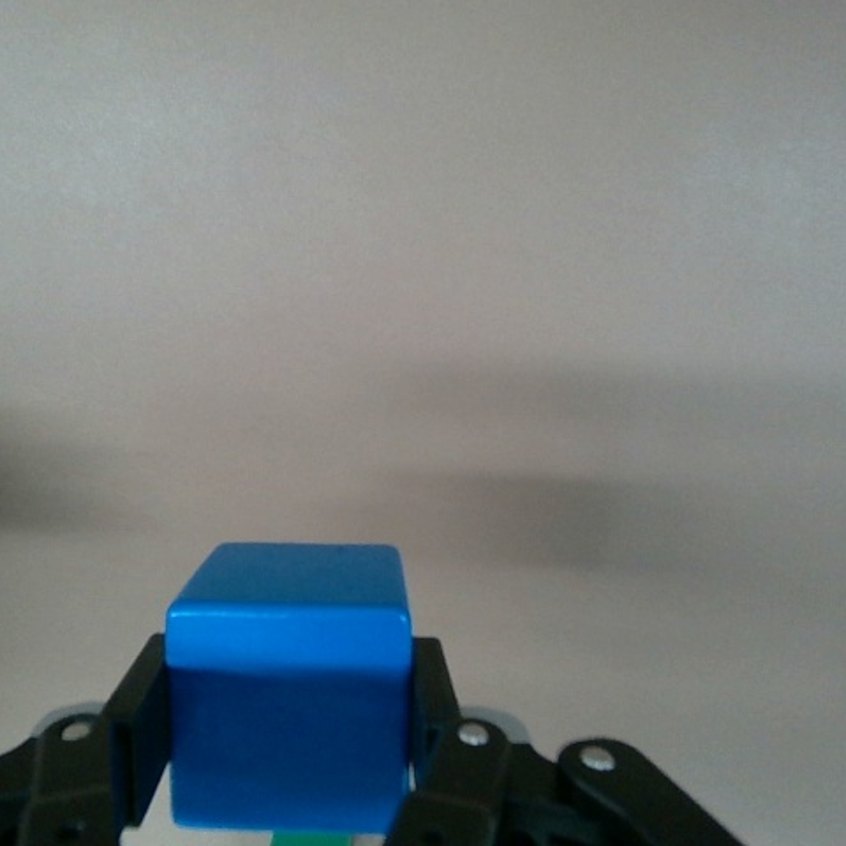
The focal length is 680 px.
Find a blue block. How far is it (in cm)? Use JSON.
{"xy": [288, 638], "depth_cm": 13.6}
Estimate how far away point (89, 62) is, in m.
0.364
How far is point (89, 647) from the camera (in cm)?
45.5
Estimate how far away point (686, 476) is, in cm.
40.1
